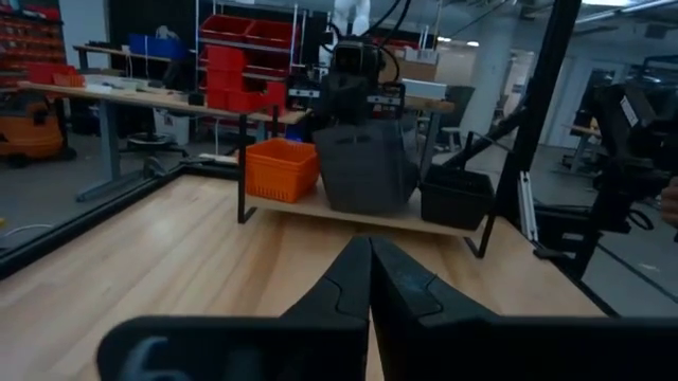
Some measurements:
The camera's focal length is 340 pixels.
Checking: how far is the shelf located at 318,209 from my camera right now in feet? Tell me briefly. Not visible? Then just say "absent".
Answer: The depth at the shelf located at 318,209 is 1.8 feet.
